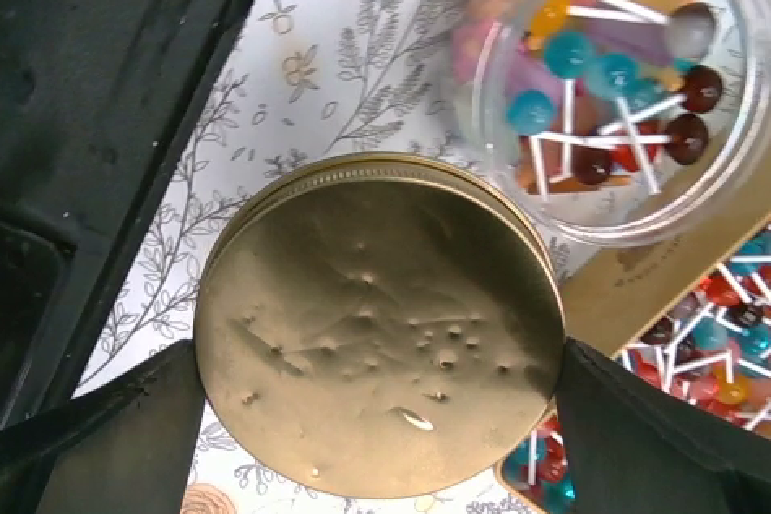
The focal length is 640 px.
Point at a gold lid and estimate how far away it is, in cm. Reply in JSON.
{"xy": [379, 329], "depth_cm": 13.3}
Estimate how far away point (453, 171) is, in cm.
13.0
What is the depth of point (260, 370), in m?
0.137
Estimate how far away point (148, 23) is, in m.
0.198
